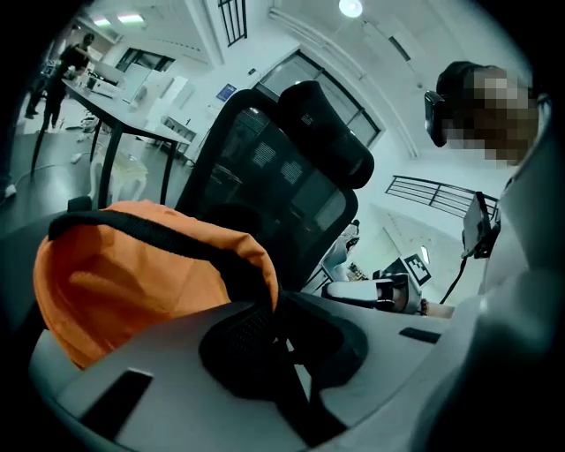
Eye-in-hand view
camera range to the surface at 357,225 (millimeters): 3049
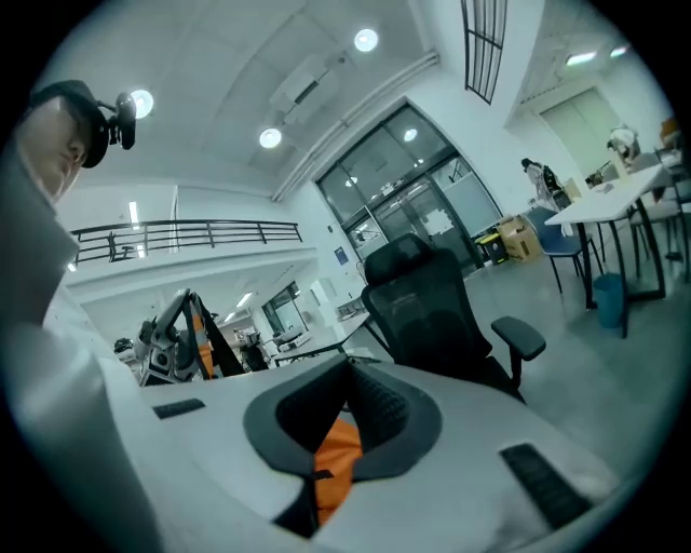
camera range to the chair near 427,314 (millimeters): 719
